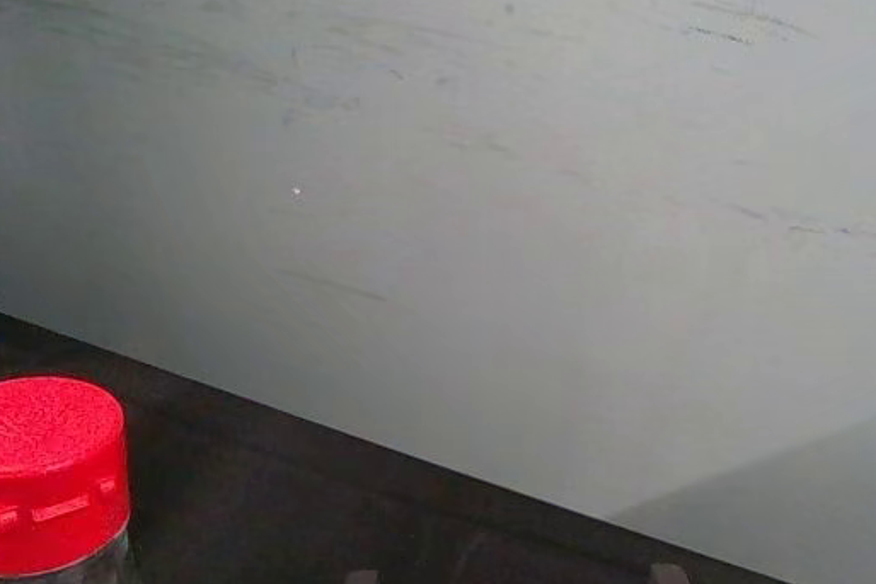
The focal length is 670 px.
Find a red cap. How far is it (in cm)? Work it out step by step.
Position in the image: (28, 465)
Opposite edges: (14, 379), (46, 571)
Size in pixels = √((46 − 14)² + (571 − 379)²) = 195 px
Physical size ≈ 3.5 cm
Depth = focal length × physical size ÷ size in pixels = 670 × 3.5 ÷ 195 = 12.0 cm
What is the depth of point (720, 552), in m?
0.742
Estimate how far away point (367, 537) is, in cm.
34.2
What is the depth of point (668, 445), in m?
0.701
